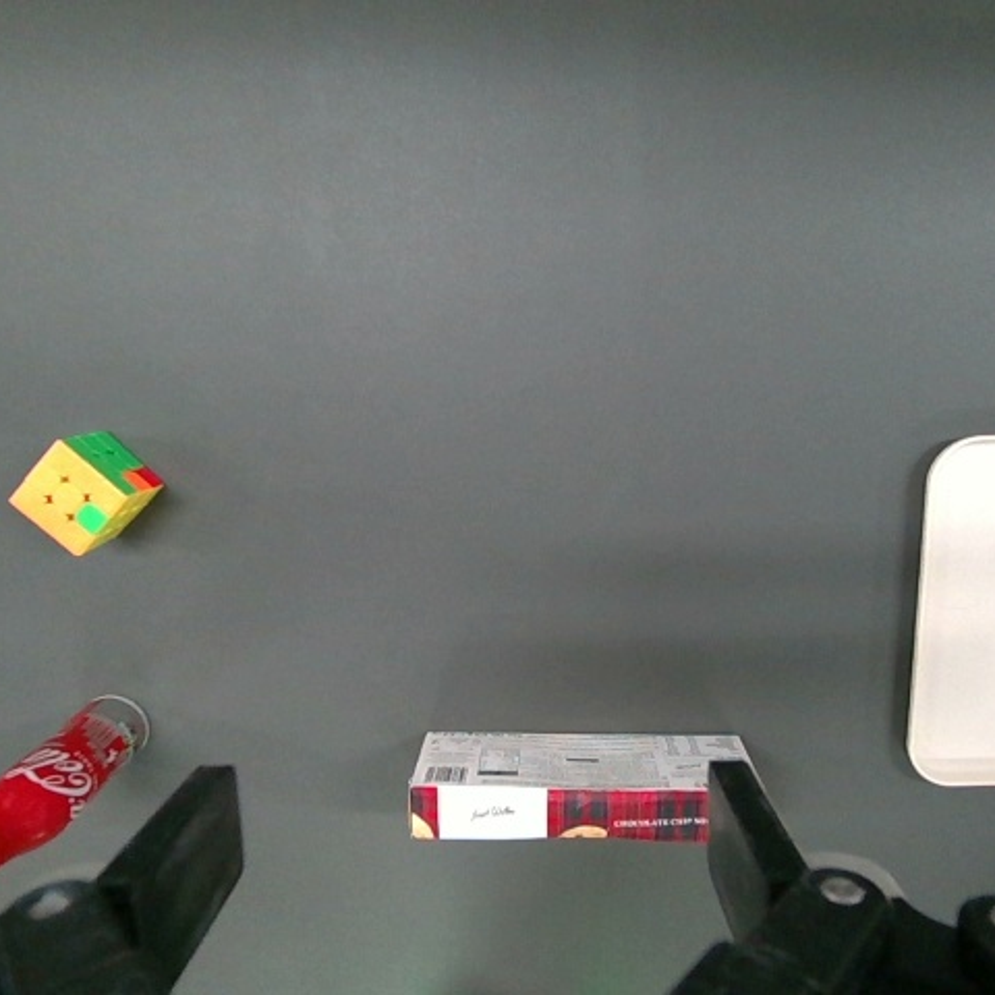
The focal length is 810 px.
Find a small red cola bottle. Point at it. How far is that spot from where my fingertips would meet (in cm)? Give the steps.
Where the fingertips would meet: pixel (467, 766), depth ≈ 16.3 cm
Small red cola bottle: pixel (25, 797), depth ≈ 48.1 cm
Forward = object depth - fingertip depth = 48.1 - 16.3 = 31.8 cm
Right of the fingertips ≈ -29.0 cm
Down from the fingertips ≈ 12.2 cm
Distance = sqrt(forward^2 + right^2 + down^2) = sqrt(31.8^2 + (-29.0)^2 + 12.2^2) = 44.7 cm
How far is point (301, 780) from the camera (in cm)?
61.6
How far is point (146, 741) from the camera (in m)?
0.61
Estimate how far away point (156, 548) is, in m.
0.58
